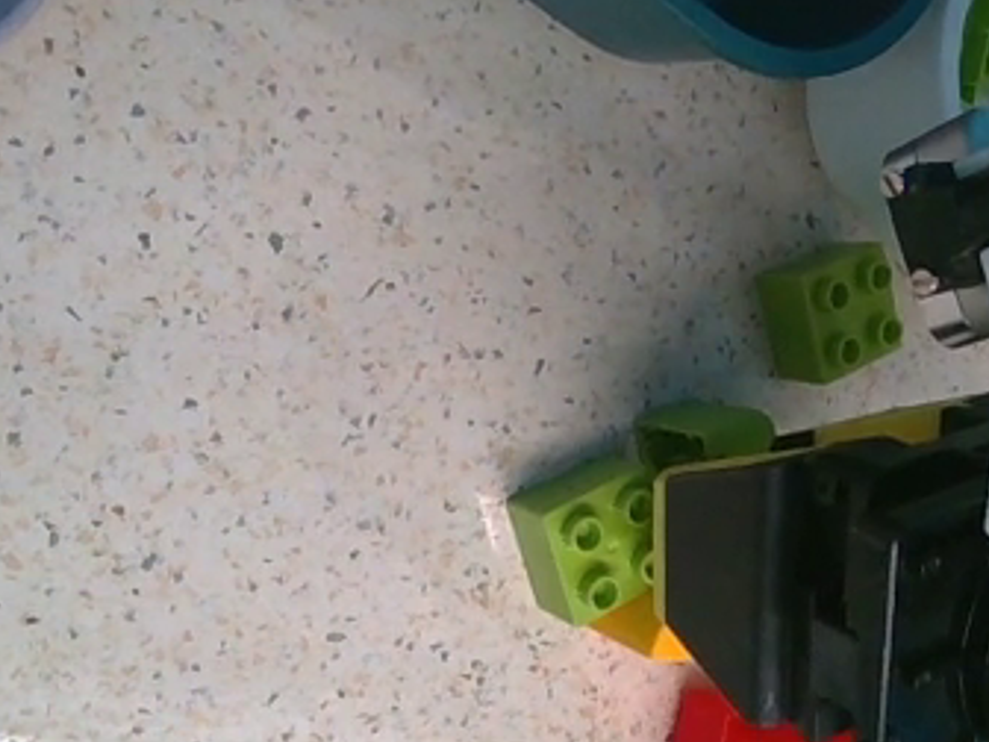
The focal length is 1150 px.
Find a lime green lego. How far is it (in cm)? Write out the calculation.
Pixel: (831, 325)
Endpoints: (765, 331), (894, 298)
Span in the image = √((894 − 765)² + (331 − 298)²) = 133 px
True span ≈ 3.7 cm
Depth = focal length × true span ÷ span in the image = 1150 × 3.7 ÷ 133 = 32.0 cm
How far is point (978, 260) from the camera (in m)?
0.20
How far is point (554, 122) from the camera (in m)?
0.28
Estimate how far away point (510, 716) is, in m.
0.30
